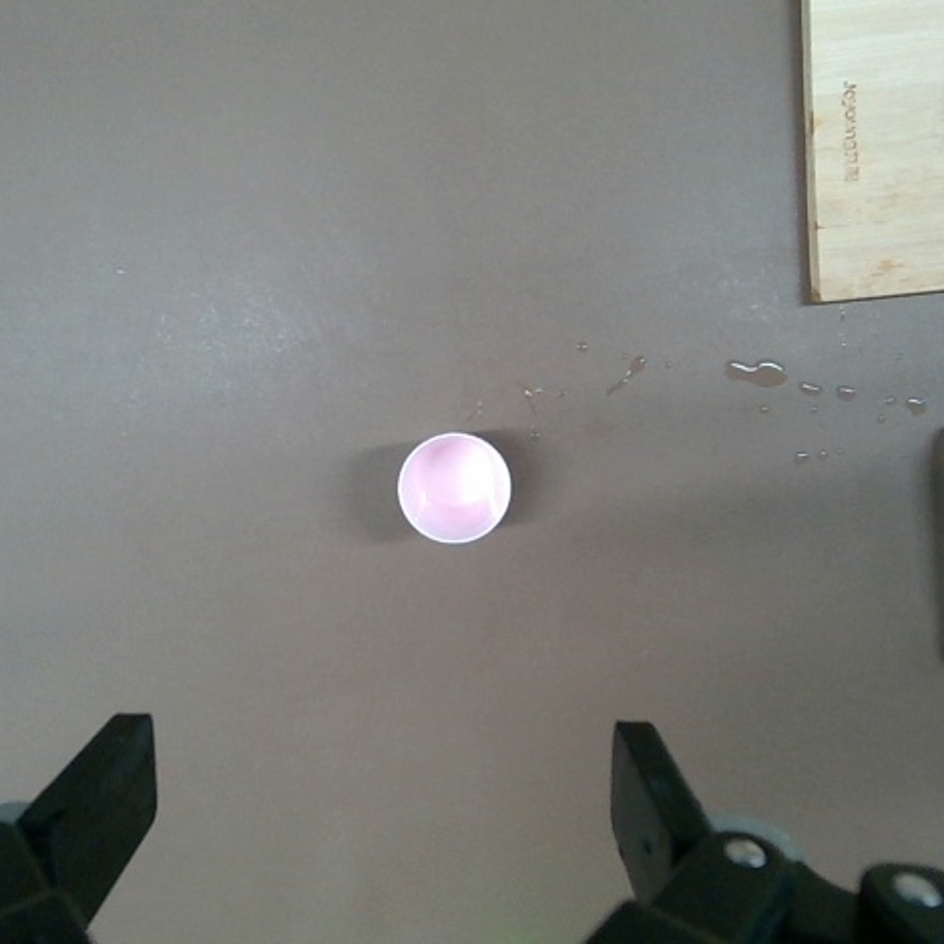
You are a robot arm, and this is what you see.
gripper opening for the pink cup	8 cm
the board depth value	56 cm
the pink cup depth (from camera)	62 cm
